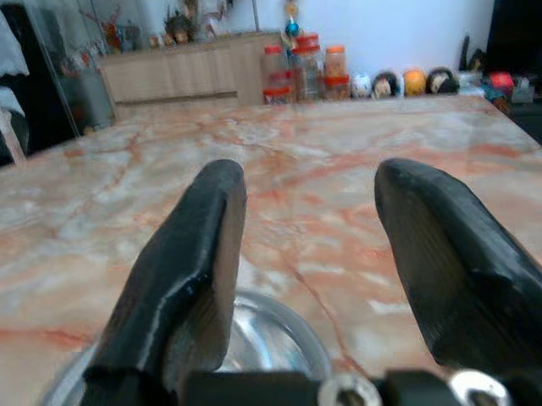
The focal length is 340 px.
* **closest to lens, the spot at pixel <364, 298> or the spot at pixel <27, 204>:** The spot at pixel <364, 298>
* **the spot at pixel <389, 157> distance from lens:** 47.3 cm
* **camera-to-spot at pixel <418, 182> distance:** 7.5 cm
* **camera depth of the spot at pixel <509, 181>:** 37.0 cm
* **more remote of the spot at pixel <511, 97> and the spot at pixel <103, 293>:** The spot at pixel <511, 97>
